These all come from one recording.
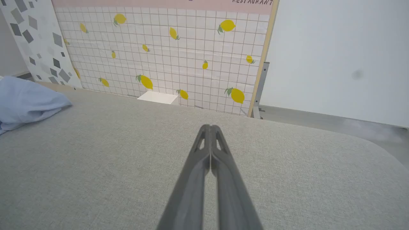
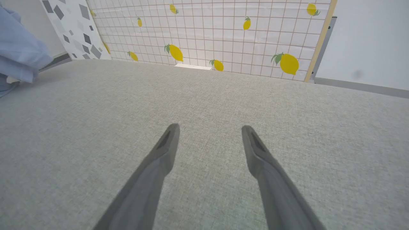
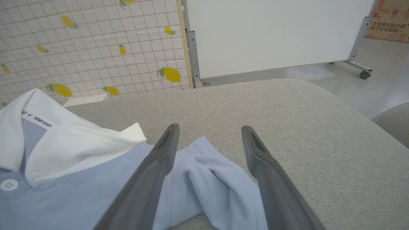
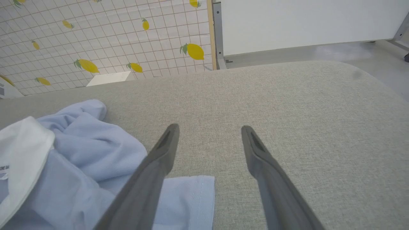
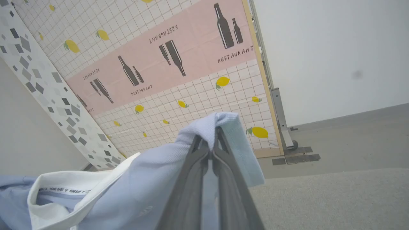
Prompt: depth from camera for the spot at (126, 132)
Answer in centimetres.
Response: ~118.1 cm

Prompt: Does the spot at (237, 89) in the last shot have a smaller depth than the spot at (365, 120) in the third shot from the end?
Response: nope

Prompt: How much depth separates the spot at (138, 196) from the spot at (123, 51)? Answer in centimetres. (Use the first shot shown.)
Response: ~70.9 cm

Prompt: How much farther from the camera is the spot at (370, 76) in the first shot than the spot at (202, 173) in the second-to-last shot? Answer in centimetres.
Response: 67.2 cm

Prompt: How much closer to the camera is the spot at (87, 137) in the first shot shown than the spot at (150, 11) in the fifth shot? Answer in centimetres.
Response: 40.0 cm

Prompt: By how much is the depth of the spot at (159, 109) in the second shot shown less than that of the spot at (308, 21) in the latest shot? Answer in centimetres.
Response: 51.7 cm

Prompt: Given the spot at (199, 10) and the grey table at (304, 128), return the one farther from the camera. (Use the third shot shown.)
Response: the spot at (199, 10)

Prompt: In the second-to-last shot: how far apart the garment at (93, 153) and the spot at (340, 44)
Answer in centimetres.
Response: ~132.6 cm

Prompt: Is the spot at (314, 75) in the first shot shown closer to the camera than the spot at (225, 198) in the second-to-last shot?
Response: nope

